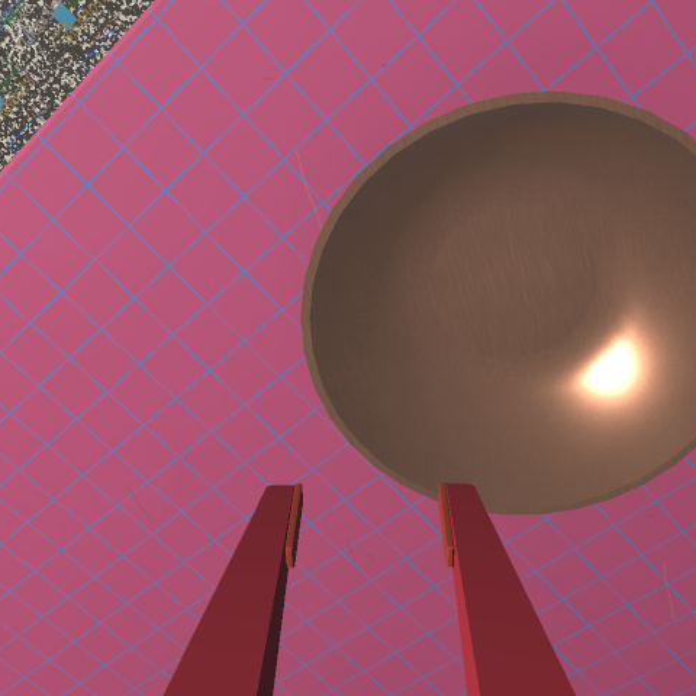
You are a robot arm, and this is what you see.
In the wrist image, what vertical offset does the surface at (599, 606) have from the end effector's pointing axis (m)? 0.175m down
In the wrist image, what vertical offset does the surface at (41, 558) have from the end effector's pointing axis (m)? 0.165m down
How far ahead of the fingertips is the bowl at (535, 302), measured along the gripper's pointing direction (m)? about 0.149m
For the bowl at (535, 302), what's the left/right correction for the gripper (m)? 0.062m right
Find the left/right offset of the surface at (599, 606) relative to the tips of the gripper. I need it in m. 0.107m right
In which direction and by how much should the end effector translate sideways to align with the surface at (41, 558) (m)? 0.158m left
